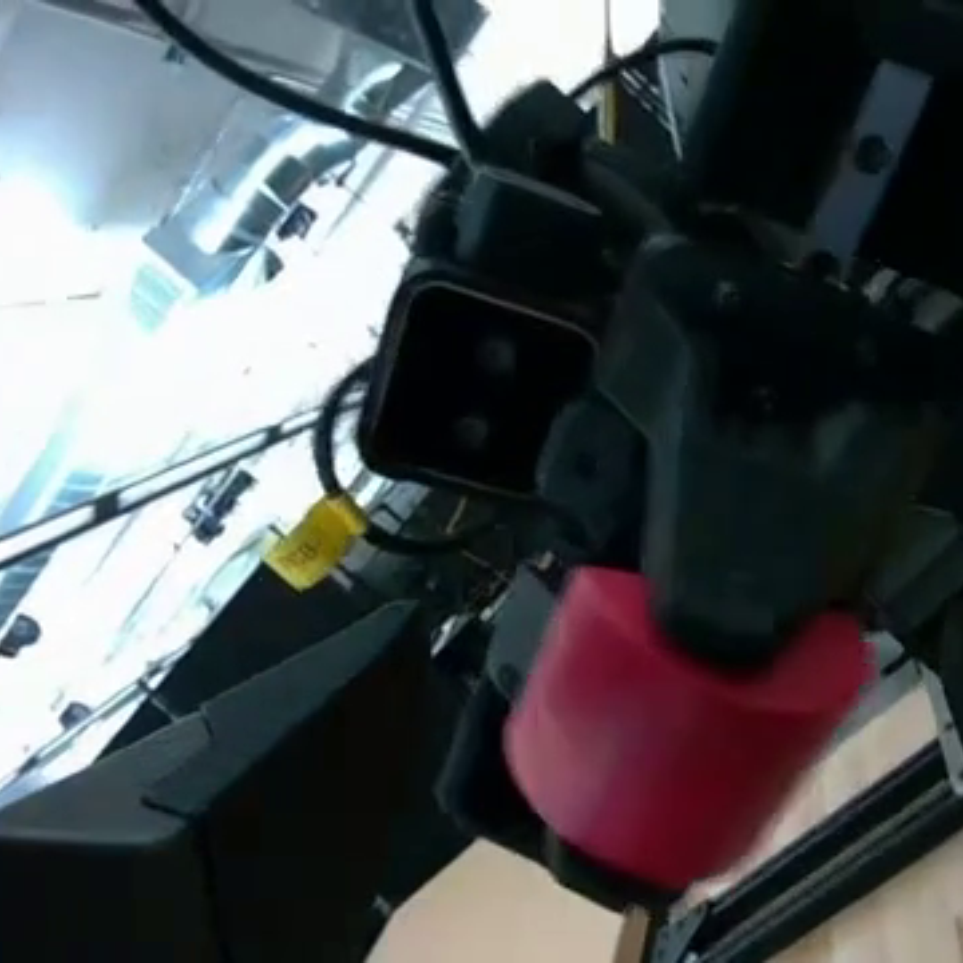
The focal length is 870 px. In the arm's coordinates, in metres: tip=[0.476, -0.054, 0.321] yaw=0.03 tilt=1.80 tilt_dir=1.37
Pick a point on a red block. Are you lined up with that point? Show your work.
Red block: pixel (680, 710)
Where the gripper would land if it went straight down: (689, 639)
Gap right in the image ≈ -0.006 m
Gap up in the image ≈ -0.002 m
Image right, in the arm's axes = (cos(yaw), sin(yaw)) = (cos(0.03), sin(0.03)) = (1.000, 0.030)
Image up, in the arm's axes = (-sin(yaw), cos(yaw)) = (-0.030, 1.000)
Move = gap right · image right + gap up · image up = -0.006 · (1.000, 0.030) + (-0.002) · (-0.030, 1.000) = (-0.006, -0.002) m
Target = tip + move = (0.476, -0.054) + (-0.006, -0.002) = (0.470, -0.056) m
Length of the move = √((-0.006)² + (-0.002)²) = 0.006 m
Lined up (within 0.02 m)? 0.006 < 0.02, so yes
